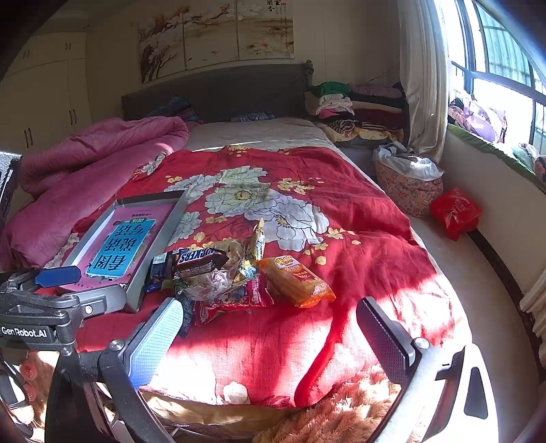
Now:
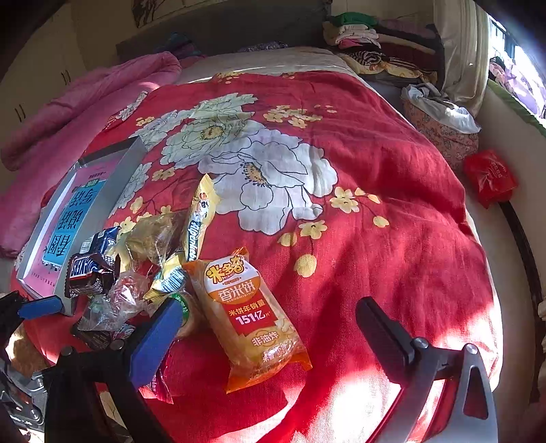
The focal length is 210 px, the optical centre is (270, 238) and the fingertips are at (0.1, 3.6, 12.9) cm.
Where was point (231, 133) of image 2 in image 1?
[258, 196]
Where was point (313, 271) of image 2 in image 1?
[325, 263]
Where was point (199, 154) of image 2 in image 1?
[240, 209]
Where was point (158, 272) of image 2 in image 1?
[241, 266]
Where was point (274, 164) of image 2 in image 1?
[293, 216]
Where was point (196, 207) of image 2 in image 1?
[258, 234]
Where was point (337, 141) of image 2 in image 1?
[327, 201]
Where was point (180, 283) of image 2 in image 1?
[253, 273]
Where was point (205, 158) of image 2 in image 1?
[248, 211]
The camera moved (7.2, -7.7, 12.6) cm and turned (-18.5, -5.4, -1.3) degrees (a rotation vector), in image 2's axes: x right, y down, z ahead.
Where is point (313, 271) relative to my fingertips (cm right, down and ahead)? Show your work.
Same point in image 1: (325, 263)
Lens distortion: small
Corrected for the turn = (325, 263) rotated by (18.5, 5.4, 1.3) degrees = (348, 196)
Parallax in y = 196 - 271 = -75 px
Pixels from centre = 196 - 238 = -42 px
Depth = (focal length * move down - pixels from centre * move ahead) / parallax = (210 * (-7.7) - (-42) * 12.6) / (-75) = (-1617 - (-529.2)) / (-75) = -1087.8 / (-75) = 14.5 cm
Right of the camera = (x - centre x) * depth / focal length = (313 - 270) * 14.5 / 210 = 3.0 cm
Down from the camera = (y - centre y) * depth / focal length = (271 - 238) * 14.5 / 210 = 2.3 cm
Offset = (right, down, depth) - fingertips = (3.0, 2.3, 14.5) - (0.1, 3.6, 12.9) = (2.9, -1.3, 1.6) cm
Is that point where the fingertips would close? no
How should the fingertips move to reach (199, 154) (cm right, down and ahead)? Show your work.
Same point in image 1: (240, 209)
Lens distortion: too large to triangulate
Depth by eye: about 24.1 cm
Right of the camera: about -9.1 cm
Down from the camera: about -10.7 cm
Offset = (right, down, depth) - fingertips = (-9.1, -10.7, 24.1) - (0.1, 3.6, 12.9) = (-9.2, -14.3, 11.2) cm
Is that point where the fingertips would close? no
